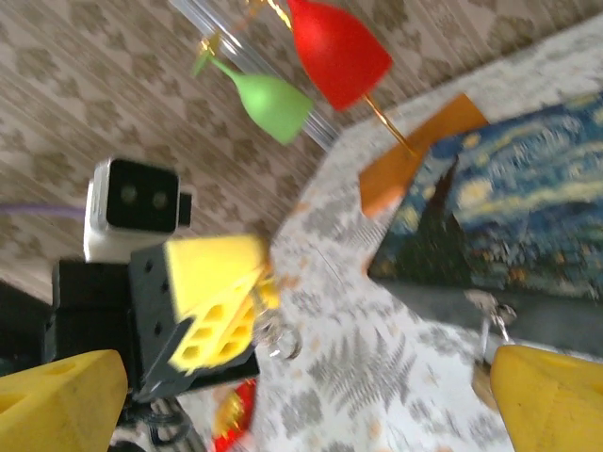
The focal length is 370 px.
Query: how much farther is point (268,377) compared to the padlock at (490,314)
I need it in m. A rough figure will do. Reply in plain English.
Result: Relative to the padlock at (490,314), point (268,377) is further back by 0.26 m.
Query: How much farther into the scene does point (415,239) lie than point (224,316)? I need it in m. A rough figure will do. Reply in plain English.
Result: Relative to the camera, point (415,239) is deeper than point (224,316) by 0.18 m.
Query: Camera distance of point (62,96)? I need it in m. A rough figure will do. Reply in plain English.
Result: The camera sees point (62,96) at a depth of 0.70 m.
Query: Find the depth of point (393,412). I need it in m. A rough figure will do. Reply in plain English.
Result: The image puts point (393,412) at a depth of 0.34 m.
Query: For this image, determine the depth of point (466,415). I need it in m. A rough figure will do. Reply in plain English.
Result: From the viewpoint of this photo, point (466,415) is 0.29 m away.
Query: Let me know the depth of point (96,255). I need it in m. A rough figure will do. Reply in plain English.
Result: From where the picture was taken, point (96,255) is about 0.20 m away.
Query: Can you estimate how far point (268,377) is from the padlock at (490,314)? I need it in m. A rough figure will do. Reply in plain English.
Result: As the crow flies, the padlock at (490,314) to point (268,377) is 0.35 m.
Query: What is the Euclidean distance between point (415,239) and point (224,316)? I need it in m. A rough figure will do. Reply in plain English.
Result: Between point (415,239) and point (224,316), the distance is 0.22 m.
